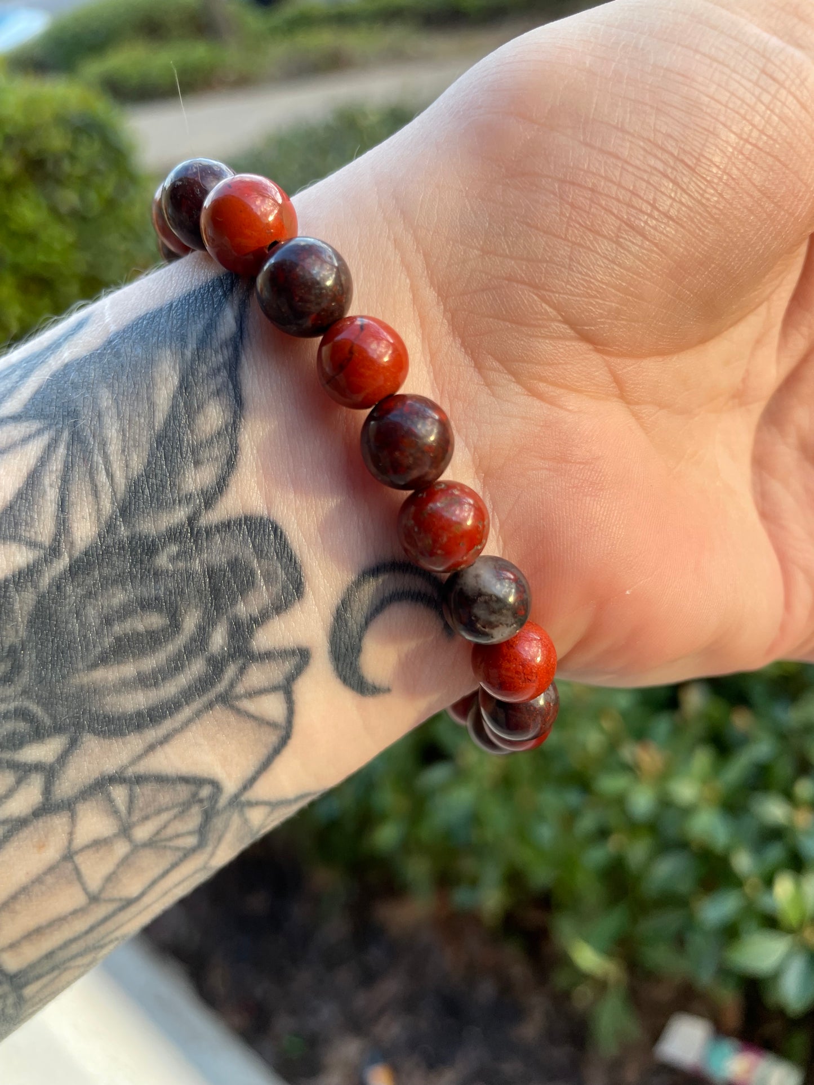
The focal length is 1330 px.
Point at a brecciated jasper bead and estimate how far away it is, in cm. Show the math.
Pixel: (245, 222)
Endpoints: (222, 266), (268, 180)
Size in pixels = √((268 − 222)² + (266 − 180)²) = 98 px
Real size ≈ 1.0 cm
Depth = focal length × real size ÷ size in pixels = 1330 × 1.0 ÷ 98 = 13.6 cm
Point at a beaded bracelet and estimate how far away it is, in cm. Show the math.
Pixel: (387, 436)
Endpoints: (205, 159), (552, 723)
Size in pixels = √((552 − 205)² + (723 − 159)²) = 662 px
Real size ≈ 7.0 cm
Depth = focal length × real size ÷ size in pixels = 1330 × 7.0 ÷ 662 = 14.1 cm
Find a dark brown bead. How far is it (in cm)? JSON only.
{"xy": [407, 442], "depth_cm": 13.7}
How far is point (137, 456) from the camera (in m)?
0.140
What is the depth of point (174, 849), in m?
0.145
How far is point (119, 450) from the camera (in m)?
0.140
